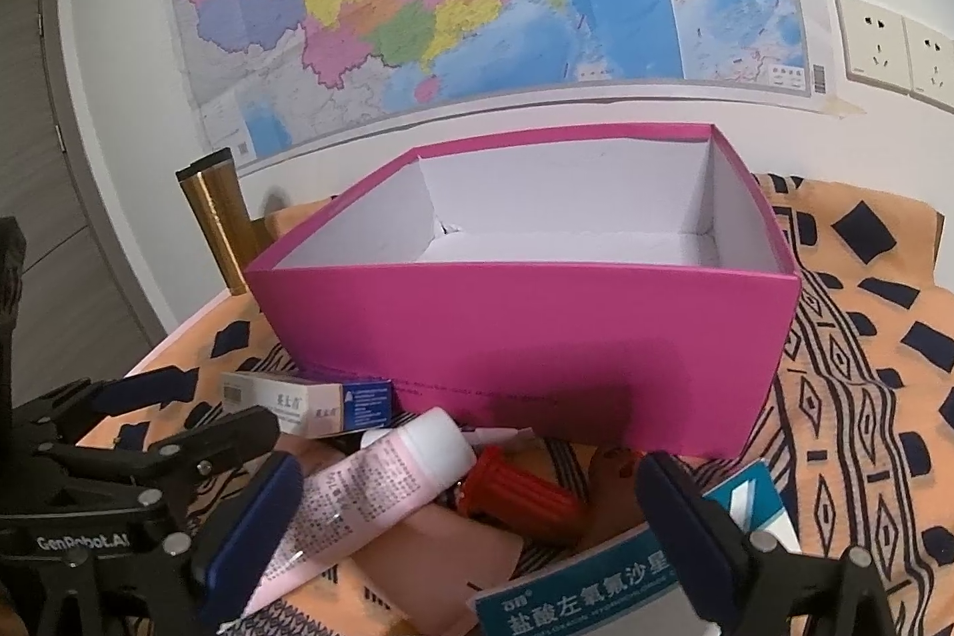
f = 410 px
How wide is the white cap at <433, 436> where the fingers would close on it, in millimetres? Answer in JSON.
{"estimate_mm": 21}
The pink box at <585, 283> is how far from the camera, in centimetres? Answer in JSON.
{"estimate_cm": 14.0}
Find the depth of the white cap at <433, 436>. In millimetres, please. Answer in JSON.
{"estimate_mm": 163}
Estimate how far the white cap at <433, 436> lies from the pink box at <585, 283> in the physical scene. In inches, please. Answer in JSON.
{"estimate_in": 3.3}
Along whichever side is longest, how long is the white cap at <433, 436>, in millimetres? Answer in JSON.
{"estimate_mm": 31}
